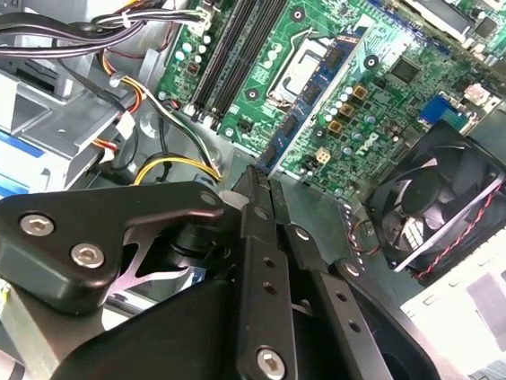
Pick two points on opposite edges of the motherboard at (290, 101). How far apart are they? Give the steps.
Physical size ~ 27.5 cm
Edges: (170, 101), (500, 101)
Apparent size = 500 - 170 = 330 px
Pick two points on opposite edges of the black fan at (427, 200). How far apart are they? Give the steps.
Physical size ~ 9.4 cm
Edges: (383, 251), (476, 147)
Apparent size = sqrt((476 - 383)**2 + (251 - 147)**2) = 140 px
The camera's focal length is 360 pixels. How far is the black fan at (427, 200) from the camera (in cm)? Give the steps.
Distance from the camera = focal length * physical size / apparent size = 360 * 9.4 / 140 = 24.2 cm
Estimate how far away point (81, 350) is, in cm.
6.2
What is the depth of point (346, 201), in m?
0.385
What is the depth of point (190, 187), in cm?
11.9
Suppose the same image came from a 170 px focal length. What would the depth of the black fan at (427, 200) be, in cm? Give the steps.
Distance from the camera = focal length * physical size / apparent size = 170 * 9.4 / 140 = 11.4 cm
